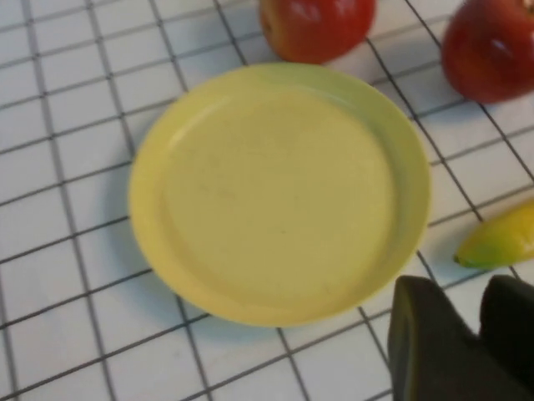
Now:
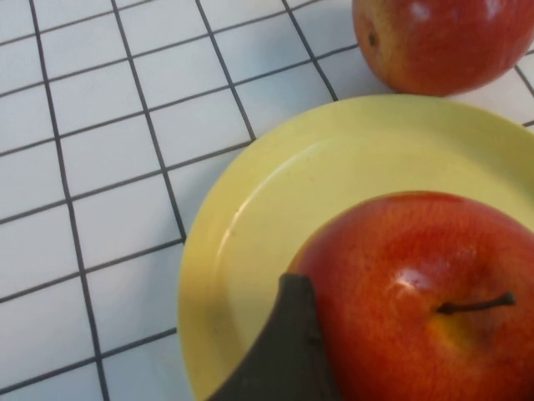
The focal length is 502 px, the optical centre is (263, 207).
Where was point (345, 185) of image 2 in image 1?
[249, 126]
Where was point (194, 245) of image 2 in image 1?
[142, 162]
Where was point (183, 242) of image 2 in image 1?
[135, 165]
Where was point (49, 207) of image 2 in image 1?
[37, 142]
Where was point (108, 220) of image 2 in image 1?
[81, 150]
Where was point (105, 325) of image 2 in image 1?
[80, 218]
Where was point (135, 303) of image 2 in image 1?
[101, 204]
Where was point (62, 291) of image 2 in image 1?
[49, 197]
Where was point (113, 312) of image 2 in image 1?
[85, 209]
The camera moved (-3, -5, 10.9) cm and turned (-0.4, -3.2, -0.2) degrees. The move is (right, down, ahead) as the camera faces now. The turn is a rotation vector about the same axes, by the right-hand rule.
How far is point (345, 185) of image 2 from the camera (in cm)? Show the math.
Match in image 1: (249, 126)
Lens distortion: small
With the camera's turn undone = (249, 126) rotated by (0.4, 3.2, 0.2) degrees = (277, 122)
Parallax in x = 277 - 345 = -68 px
Pixels from centre = 277 - 263 = 14 px
Depth = (focal length · move right - pixels from centre · move ahead) / parallax = (502 · (-3) - 14 · 10.9) / (-68) = (-1506 - 152.6) / (-68) = -1658.6 / (-68) = 24.4 cm
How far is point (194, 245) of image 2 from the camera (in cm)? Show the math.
Match in image 1: (142, 162)
Lens distortion: small
With the camera's turn undone = (142, 162) rotated by (0.4, 3.2, 0.2) degrees = (171, 159)
Parallax in y = 159 - 245 = -86 px
Pixels from centre = 159 - 207 = -48 px
Depth = (focal length · move down - pixels from centre · move ahead) / parallax = (502 · (-5) - (-48) · 10.9) / (-86) = (-2510 - (-523.2)) / (-86) = -1986.8 / (-86) = 23.1 cm
